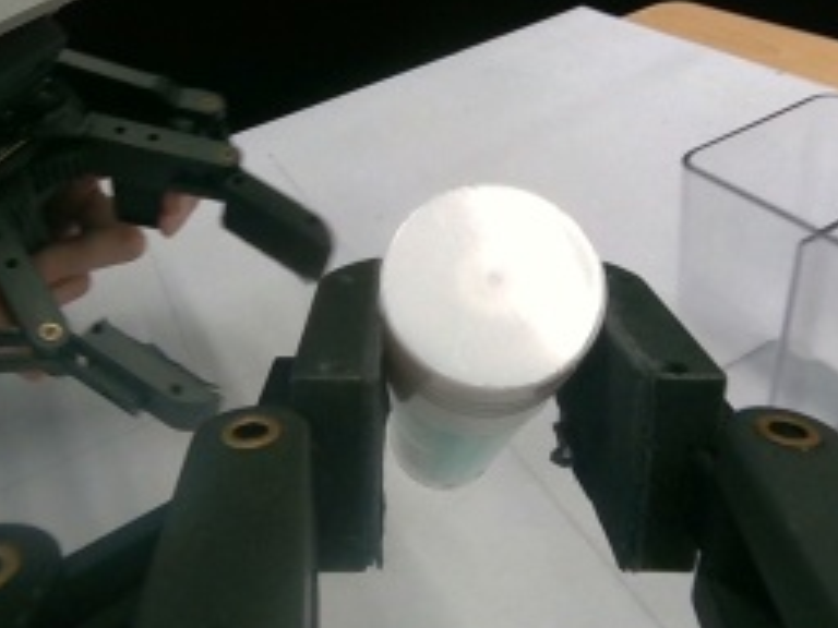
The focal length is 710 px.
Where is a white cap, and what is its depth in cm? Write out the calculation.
Pixel: (492, 273)
Endpoints: (492, 188), (492, 413)
Apparent size = 413 - 188 = 225 px
True size ≈ 2.8 cm
Depth = focal length · true size / apparent size = 710 · 2.8 / 225 = 8.8 cm
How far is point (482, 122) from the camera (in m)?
0.473
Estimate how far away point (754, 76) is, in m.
0.454
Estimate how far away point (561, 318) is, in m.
0.084
